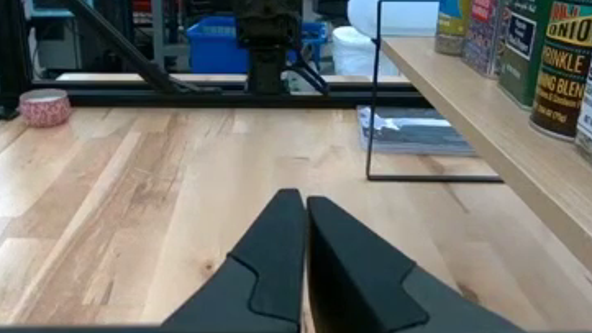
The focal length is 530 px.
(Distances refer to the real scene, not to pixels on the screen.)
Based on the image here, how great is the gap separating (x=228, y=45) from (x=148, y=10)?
90.5cm

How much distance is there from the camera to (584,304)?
1.289 feet

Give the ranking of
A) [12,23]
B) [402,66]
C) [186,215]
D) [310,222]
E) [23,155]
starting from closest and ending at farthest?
[310,222], [402,66], [186,215], [23,155], [12,23]

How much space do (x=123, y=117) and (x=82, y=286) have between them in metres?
0.365

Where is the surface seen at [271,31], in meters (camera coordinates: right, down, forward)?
(-0.034, -0.181, 0.705)

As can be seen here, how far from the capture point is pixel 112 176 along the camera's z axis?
543 millimetres

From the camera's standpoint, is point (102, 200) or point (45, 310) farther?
point (102, 200)

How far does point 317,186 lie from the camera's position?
0.542m

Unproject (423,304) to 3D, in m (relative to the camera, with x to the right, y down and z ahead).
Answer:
(0.015, 0.016, 0.066)

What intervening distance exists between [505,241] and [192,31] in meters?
1.911

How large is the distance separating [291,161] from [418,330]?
53.6cm

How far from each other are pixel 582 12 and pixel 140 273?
0.327 m

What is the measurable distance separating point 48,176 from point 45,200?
0.055 m

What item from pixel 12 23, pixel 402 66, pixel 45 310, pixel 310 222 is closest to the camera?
pixel 310 222

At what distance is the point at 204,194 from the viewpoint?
0.514 m

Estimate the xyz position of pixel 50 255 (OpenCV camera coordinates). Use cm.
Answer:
(-19.5, 7.0, 41.2)

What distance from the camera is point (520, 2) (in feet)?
1.032

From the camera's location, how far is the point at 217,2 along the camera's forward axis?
58.5 cm

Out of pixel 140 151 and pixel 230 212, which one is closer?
pixel 230 212

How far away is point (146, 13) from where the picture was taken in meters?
2.800

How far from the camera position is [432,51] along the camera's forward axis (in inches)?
17.84

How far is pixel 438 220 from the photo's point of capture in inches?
19.20
